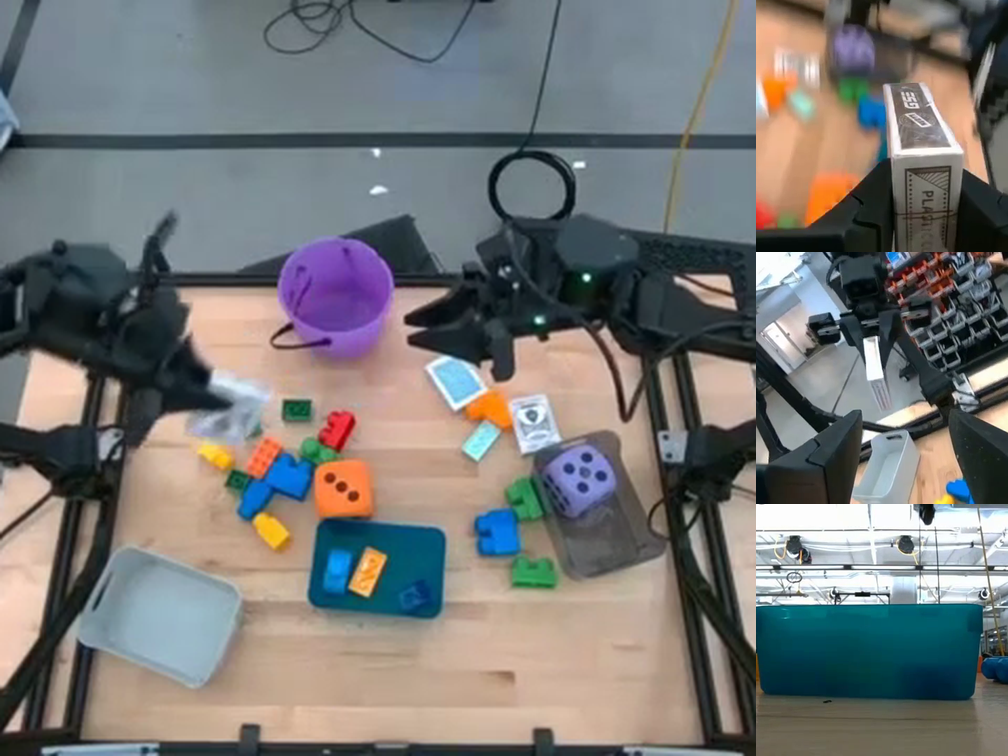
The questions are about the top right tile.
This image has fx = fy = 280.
Seen from the camera, the purple die seen at (853, 49) lies at a depth of 0.567 m.
Compared with the card box seen at (922, 168), pixel (800, 185) is farther from the lens by 0.382 m.
Along the camera's viewing axis, pixel (817, 98) is 0.571 m out.
The straight-line distance between the card box seen at (922, 168) and the purple die seen at (853, 49) is 0.524 m.
